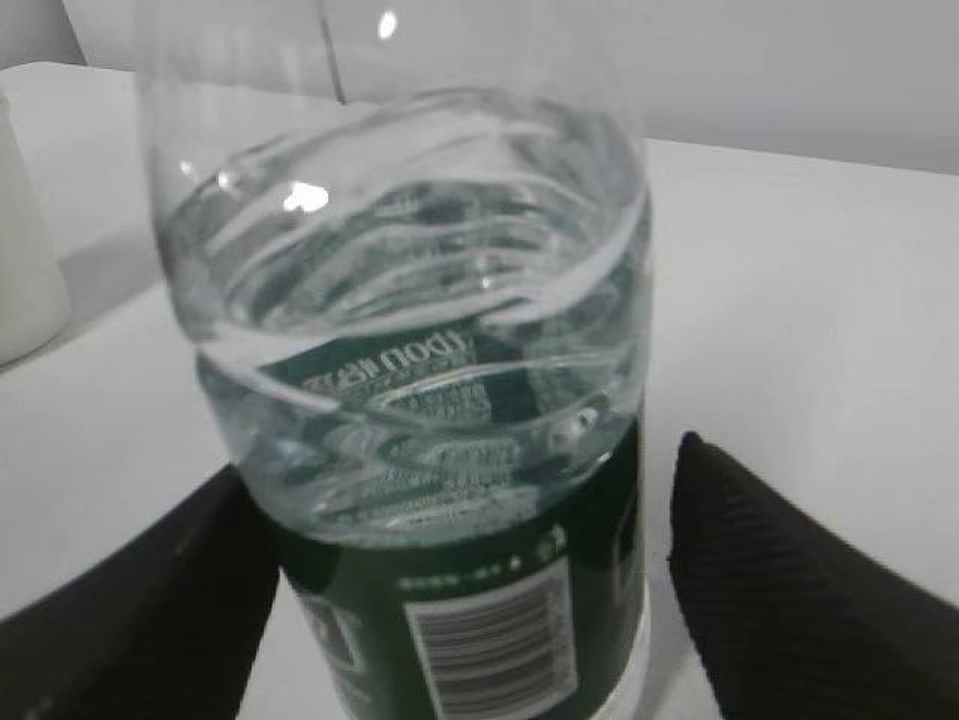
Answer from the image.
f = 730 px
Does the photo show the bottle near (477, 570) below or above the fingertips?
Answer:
In the photo, the bottle near (477, 570) is below the fingertips.
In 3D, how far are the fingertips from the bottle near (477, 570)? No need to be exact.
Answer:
That's about 3 centimeters.
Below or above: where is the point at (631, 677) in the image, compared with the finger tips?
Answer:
The point at (631, 677) appears below the finger tips in the image.
